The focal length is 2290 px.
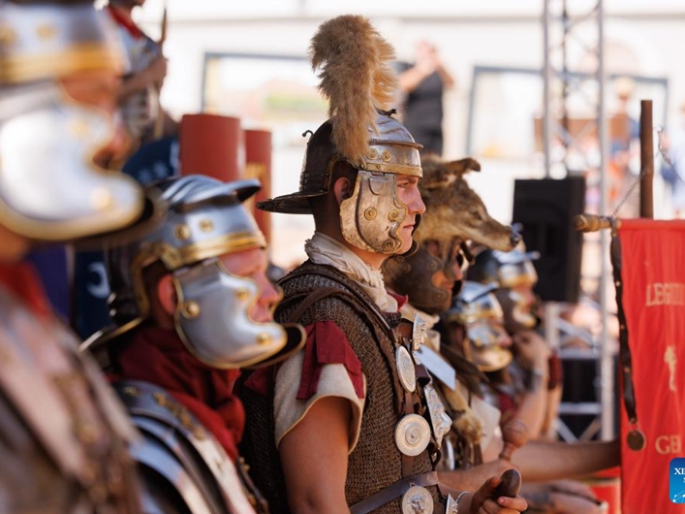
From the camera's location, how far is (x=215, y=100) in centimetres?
2877

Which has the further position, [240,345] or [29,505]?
[240,345]

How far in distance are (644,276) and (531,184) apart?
232 inches

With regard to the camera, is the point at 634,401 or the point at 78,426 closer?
the point at 78,426

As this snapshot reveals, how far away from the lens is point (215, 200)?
4793mm

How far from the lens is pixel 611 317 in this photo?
61.2ft

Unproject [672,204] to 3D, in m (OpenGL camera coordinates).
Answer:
(3.50, 0.56, -24.25)

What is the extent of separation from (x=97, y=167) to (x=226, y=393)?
133 cm

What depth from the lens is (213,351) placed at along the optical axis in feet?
15.1

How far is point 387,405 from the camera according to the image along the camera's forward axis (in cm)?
652

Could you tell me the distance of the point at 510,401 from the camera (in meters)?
12.6

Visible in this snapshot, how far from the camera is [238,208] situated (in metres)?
4.86

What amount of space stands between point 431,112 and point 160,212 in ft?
59.9

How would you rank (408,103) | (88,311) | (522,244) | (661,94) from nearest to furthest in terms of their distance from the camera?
(88,311), (522,244), (408,103), (661,94)

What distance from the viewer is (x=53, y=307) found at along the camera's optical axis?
6656 millimetres

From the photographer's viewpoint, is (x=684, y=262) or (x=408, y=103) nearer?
(x=684, y=262)

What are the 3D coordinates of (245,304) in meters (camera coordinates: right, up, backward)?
(-0.20, -0.10, -4.65)

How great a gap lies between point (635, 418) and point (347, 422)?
8.98 feet

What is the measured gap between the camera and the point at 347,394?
6.00 m

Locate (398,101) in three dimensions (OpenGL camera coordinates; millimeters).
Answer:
(193, 534, -7859)

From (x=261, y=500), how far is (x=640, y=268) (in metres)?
4.17

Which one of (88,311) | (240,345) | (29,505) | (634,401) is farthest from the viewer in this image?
(634,401)

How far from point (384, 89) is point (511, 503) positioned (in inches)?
58.6
